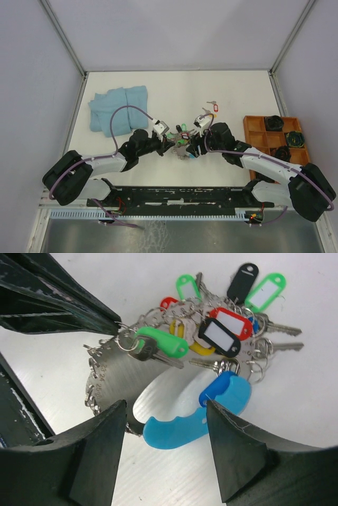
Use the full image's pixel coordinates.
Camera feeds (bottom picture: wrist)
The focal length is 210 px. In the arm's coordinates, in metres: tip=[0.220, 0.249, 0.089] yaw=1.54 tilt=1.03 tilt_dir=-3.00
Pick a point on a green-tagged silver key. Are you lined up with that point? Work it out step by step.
Green-tagged silver key: pixel (159, 340)
Going straight down, the gripper lands at: (186, 403)
Offset right in the picture ≈ -0.009 m
Offset up in the picture ≈ 0.051 m
Picture right, in the arm's axes = (cos(yaw), sin(yaw)) = (cos(1.54), sin(1.54)) = (0.031, 1.000)
Picture up, in the arm's axes = (-sin(yaw), cos(yaw)) = (-1.000, 0.031)
Move = offset right × picture right + offset up × picture up = -0.009 × (0.031, 1.000) + 0.051 × (-1.000, 0.031) = (-0.051, -0.007) m
Goal = tip + move = (0.220, 0.249) + (-0.051, -0.007) = (0.169, 0.242) m
Distance to move = √((-0.051)² + (-0.007)²) = 0.051 m
Lined up (within 0.02 m)? 0.051 ≥ 0.02, so no
